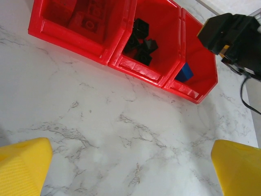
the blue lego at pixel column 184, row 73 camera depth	368 mm
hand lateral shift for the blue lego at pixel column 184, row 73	right: 120 mm
